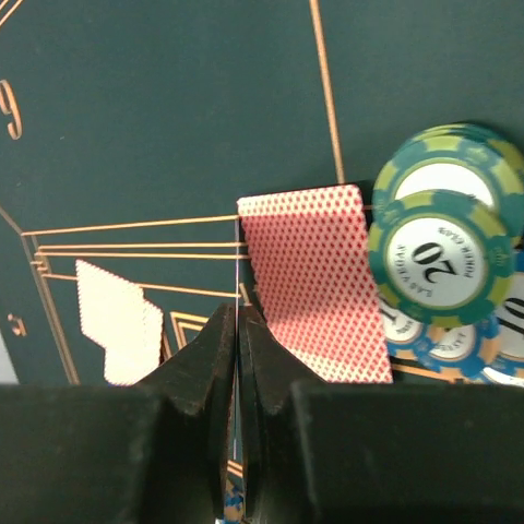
Q: Set the gripper width for the green chip near (440, 250): how wide is it (millimeters)? Number only.
A: 39
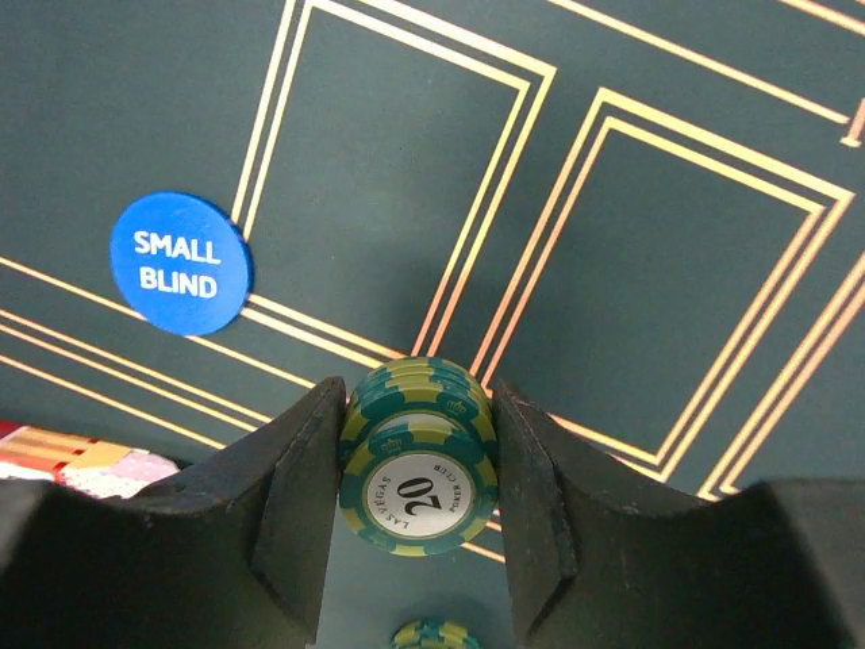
Q: Set the gripper width for the round blue button disc: how wide is it (millimeters)? Number only.
A: 49
